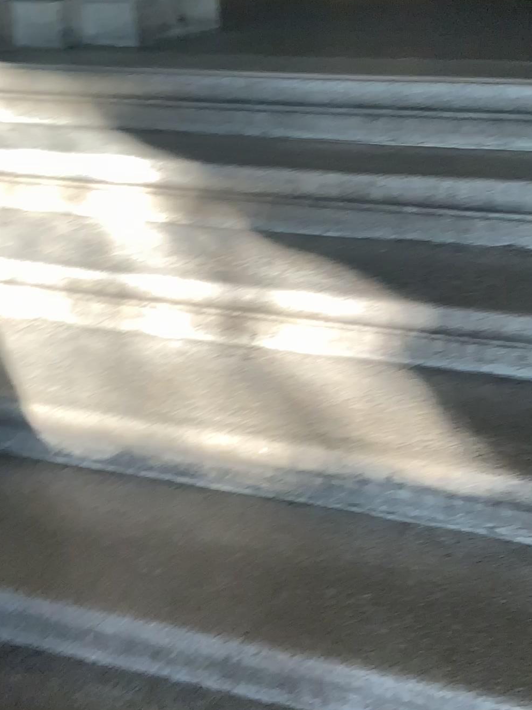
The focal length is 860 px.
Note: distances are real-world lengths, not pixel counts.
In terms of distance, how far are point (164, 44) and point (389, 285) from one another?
1.67 m

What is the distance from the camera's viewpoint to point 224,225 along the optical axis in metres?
1.89

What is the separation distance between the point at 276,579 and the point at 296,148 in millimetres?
1032

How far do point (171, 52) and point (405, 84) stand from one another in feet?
2.76

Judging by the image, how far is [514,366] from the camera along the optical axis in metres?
1.55

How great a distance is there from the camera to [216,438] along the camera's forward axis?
1424mm

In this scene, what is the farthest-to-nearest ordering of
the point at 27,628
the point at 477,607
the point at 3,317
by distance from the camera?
the point at 3,317, the point at 27,628, the point at 477,607

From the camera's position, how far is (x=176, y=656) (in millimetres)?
1253

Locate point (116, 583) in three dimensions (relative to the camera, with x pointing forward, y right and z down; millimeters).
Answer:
(1270, -222, 338)

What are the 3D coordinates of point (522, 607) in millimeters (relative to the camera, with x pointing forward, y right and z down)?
(1192, 360, 355)

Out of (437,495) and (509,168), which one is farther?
(509,168)

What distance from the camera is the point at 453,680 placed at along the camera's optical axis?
3.61 feet

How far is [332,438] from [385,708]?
1.35 feet

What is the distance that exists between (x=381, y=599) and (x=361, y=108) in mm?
1278

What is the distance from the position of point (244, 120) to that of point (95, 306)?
0.67 meters

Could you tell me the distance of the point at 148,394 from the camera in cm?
153

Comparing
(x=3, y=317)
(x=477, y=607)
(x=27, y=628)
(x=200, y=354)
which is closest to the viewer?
(x=477, y=607)

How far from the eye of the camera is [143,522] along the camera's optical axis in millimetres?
1396

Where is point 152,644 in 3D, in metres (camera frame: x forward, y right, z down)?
(1.25, -0.17, 0.42)

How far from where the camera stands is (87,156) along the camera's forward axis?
2.02 m

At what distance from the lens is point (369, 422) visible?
1.41 meters

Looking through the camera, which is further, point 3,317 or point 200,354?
point 3,317
